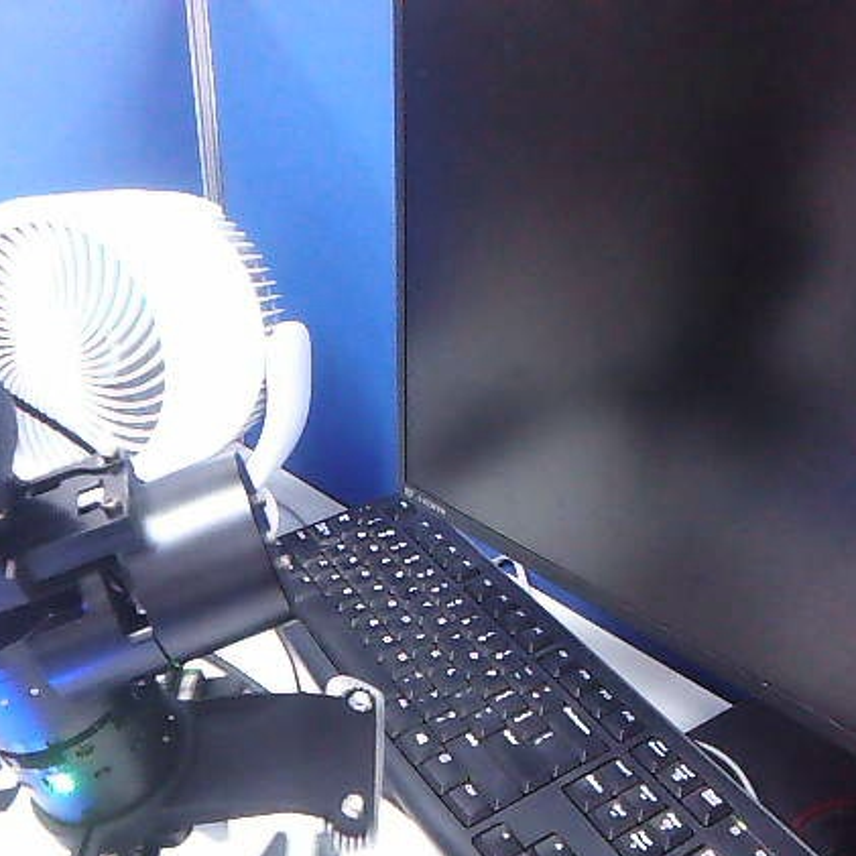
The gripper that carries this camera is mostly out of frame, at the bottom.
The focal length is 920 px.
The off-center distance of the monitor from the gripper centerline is 12.3cm to the right.
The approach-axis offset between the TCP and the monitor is 27.6cm.
